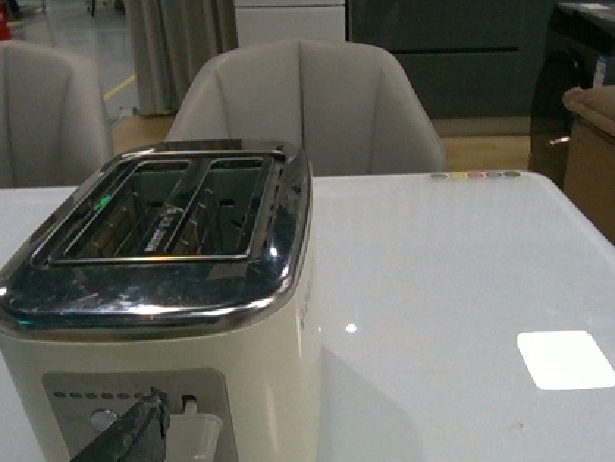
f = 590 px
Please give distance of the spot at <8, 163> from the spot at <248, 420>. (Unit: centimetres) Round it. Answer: 95 cm
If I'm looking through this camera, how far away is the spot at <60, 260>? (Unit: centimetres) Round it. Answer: 29 cm
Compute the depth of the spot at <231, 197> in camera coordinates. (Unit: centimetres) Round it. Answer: 44 cm
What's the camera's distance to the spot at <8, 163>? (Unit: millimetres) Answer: 1054 mm
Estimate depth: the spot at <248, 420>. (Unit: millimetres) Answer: 273 mm
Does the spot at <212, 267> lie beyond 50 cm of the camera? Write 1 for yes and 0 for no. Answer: 0
